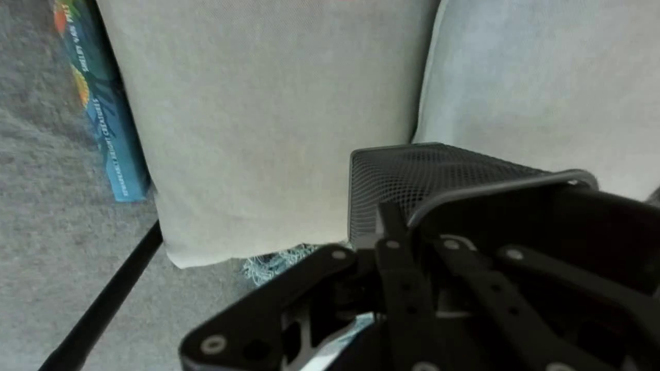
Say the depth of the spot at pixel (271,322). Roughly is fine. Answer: around 9 cm
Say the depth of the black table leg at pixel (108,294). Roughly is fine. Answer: around 42 cm
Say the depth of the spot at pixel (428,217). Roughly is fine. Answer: around 15 cm
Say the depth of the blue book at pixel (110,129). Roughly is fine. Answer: around 39 cm
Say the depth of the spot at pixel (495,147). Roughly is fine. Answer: around 32 cm
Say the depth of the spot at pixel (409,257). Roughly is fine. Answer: around 12 cm
